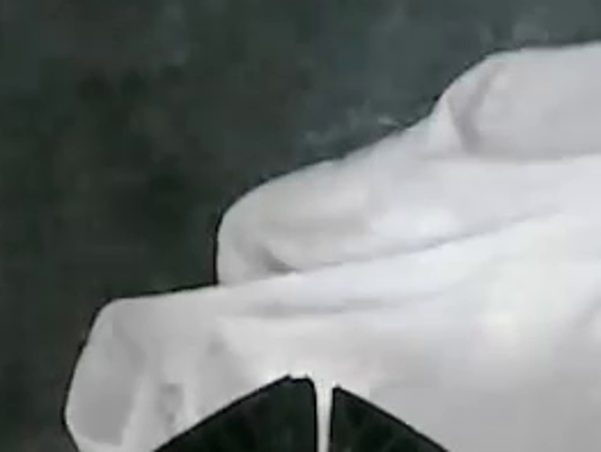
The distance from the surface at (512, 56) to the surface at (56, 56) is 84 mm.
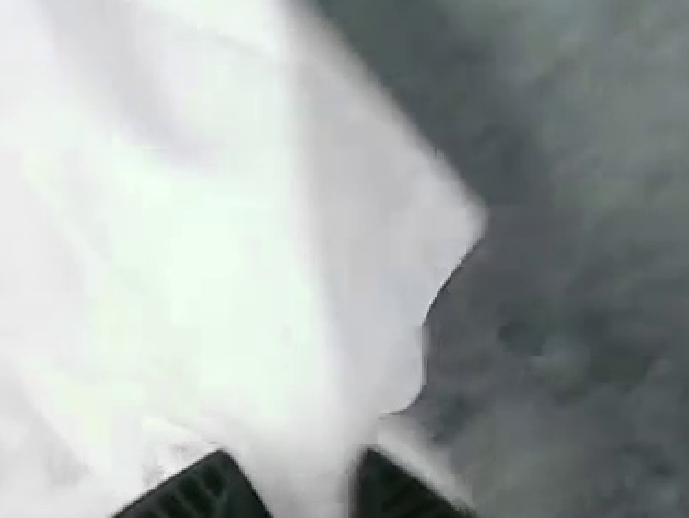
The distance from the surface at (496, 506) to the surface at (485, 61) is 126 mm.
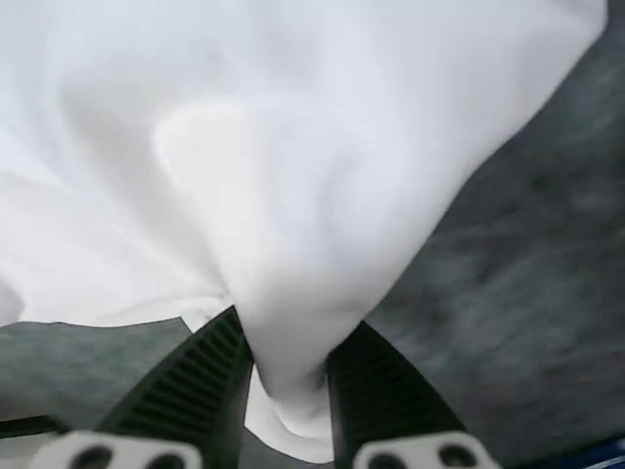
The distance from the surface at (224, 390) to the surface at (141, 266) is 80 mm.
